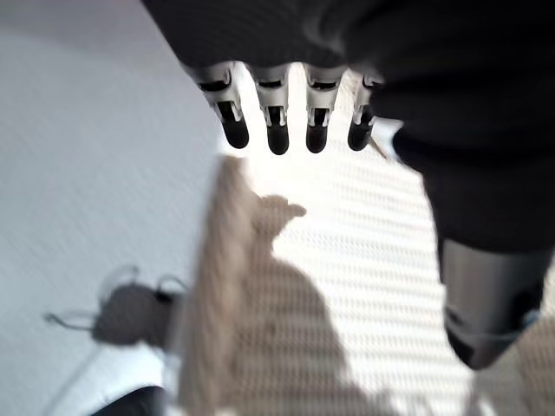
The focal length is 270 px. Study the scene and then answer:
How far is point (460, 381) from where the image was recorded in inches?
9.20

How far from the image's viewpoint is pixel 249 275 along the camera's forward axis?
21.1 cm

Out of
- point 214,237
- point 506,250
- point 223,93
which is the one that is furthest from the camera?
point 214,237

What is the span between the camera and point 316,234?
0.235 meters

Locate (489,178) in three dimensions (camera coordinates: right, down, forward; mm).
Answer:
(41, -9, 55)

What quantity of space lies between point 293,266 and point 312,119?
11.8 centimetres

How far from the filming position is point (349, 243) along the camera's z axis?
24.2cm

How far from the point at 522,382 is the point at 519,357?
2.1 cm

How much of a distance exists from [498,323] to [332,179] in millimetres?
184

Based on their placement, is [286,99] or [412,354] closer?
[286,99]

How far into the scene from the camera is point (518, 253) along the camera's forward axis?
0.065 m

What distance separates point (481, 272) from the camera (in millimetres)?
74

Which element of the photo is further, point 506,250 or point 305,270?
point 305,270

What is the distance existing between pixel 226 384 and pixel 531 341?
0.927 feet

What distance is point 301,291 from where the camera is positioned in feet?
0.716

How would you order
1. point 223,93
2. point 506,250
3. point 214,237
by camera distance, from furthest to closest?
point 214,237, point 223,93, point 506,250

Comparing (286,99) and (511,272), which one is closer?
(511,272)

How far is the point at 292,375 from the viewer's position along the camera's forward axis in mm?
199

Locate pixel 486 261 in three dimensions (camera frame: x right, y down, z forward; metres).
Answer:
(0.052, 0.010, 0.070)

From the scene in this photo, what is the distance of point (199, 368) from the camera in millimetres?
155

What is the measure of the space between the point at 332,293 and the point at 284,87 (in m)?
0.161

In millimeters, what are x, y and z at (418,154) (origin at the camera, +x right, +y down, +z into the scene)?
(31, -16, 62)

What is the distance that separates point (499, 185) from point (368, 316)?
0.196 m
